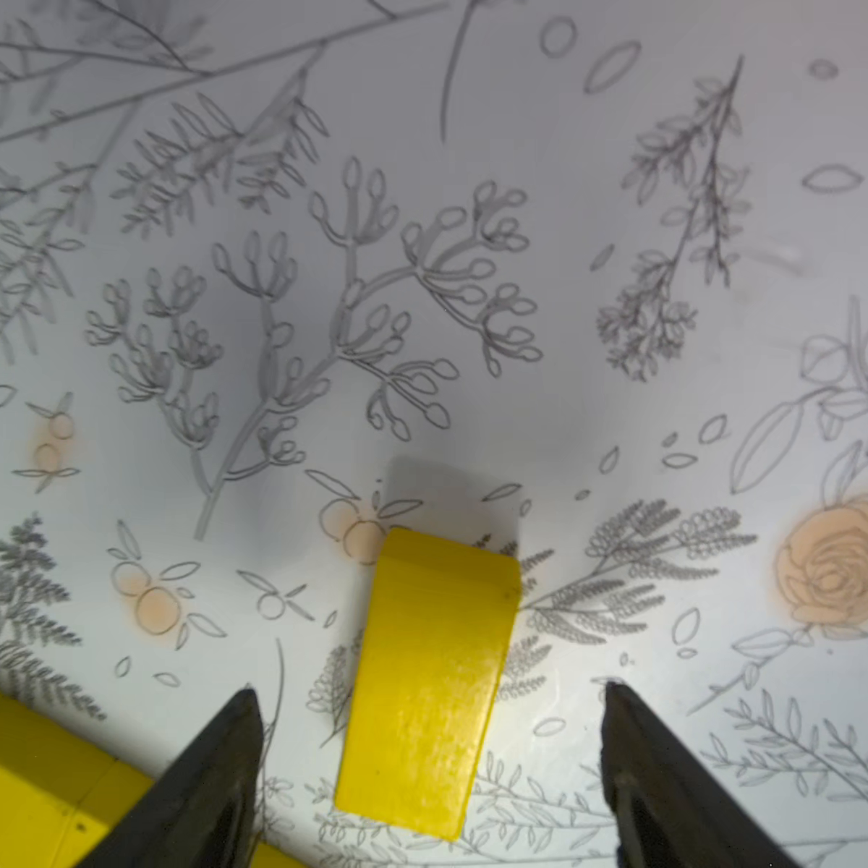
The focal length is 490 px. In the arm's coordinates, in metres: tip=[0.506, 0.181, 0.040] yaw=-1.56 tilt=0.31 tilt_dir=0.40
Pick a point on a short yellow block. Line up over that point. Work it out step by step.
Short yellow block: pixel (436, 601)
Where the gripper would land: (435, 682)
Error right in the image ≈ 0.000 m
Error up in the image ≈ 0.017 m
Image right, in the arm's axes = (cos(yaw), sin(yaw)) = (cos(-1.56), sin(-1.56)) = (0.011, -1.000)
Image up, in the arm's axes = (-sin(yaw), cos(yaw)) = (1.000, 0.011)
Move = error right · image right + error up · image up = 0.000 · (0.011, -1.000) + 0.017 · (1.000, 0.011) = (0.017, 0.000) m
Target = tip + move = (0.506, 0.181) + (0.017, 0.000) = (0.523, 0.181) m
Distance to move = √(0.017² + 0.000²) = 0.017 m
Lined up before moving (within 0.02 m)? 0.017 < 0.02, so yes
